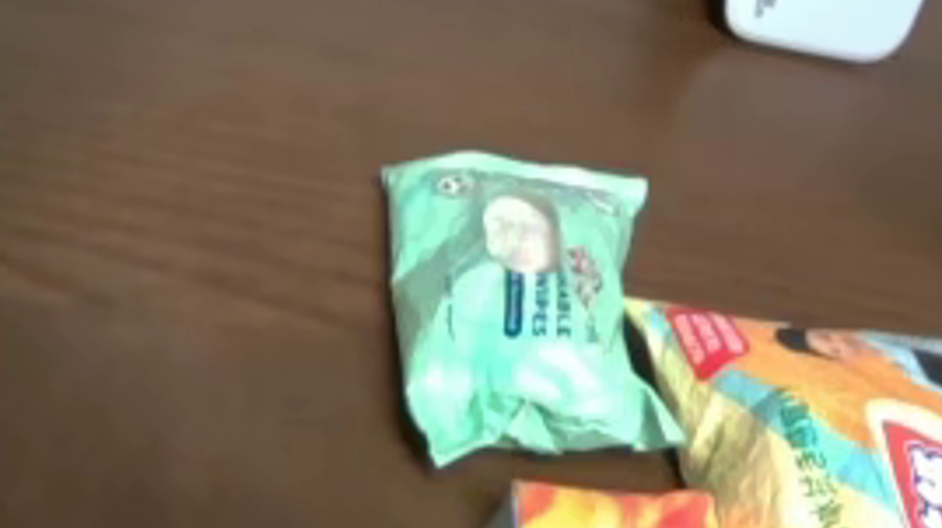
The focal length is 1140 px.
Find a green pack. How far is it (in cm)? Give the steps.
Location: (513, 232)
Opposite edges: (396, 319), (622, 293)
Apparent span = √((622 − 396)² + (319 − 293)²) = 227 px
Real span ≈ 6.2 cm
Depth = focal length × real span ÷ apparent span = 1140 × 6.2 ÷ 227 = 31.1 cm
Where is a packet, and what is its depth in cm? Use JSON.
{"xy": [863, 431], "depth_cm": 26.4}
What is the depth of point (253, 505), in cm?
27.3
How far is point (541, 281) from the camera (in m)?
0.306
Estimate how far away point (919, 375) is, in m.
0.290
